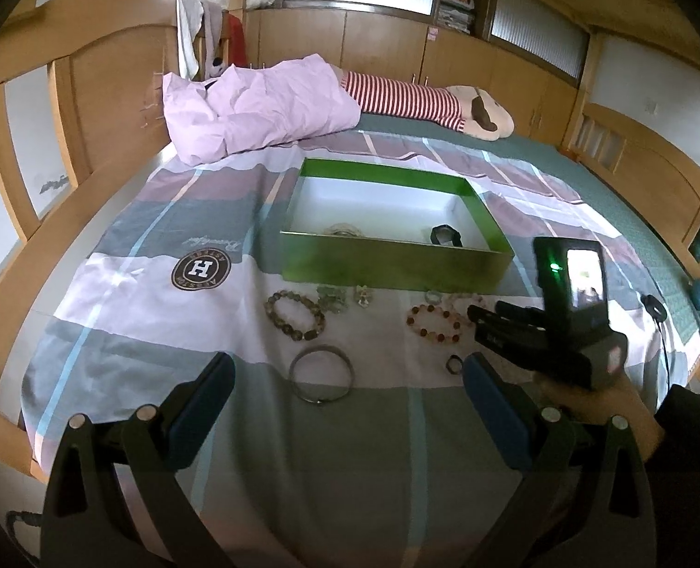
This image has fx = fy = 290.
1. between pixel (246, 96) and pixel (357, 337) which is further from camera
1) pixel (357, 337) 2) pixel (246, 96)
2
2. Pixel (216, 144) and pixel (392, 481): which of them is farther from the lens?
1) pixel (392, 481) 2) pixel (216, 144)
2
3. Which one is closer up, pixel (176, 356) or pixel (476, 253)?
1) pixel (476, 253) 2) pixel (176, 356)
2
